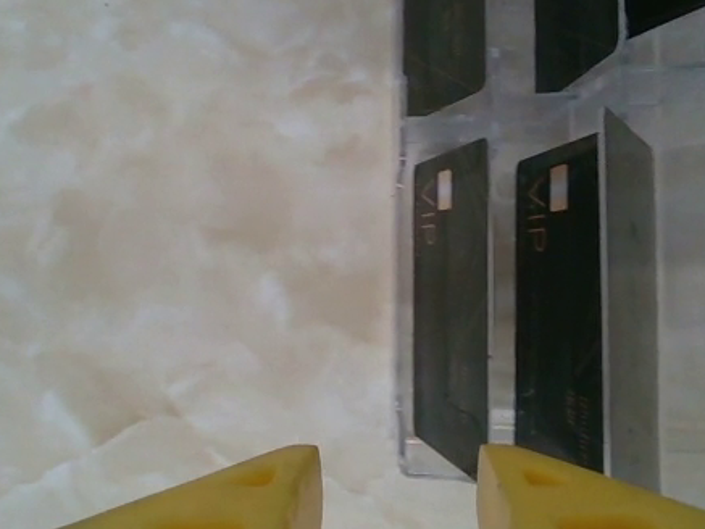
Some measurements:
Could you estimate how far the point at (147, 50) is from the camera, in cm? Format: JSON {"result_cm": 22.2}
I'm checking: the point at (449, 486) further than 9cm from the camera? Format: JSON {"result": true}
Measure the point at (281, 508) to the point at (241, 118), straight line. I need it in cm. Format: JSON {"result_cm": 16.6}
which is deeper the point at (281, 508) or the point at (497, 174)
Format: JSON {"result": "point at (497, 174)"}
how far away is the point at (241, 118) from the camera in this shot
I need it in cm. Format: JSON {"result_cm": 21.7}
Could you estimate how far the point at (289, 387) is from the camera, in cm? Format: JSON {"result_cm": 21.5}
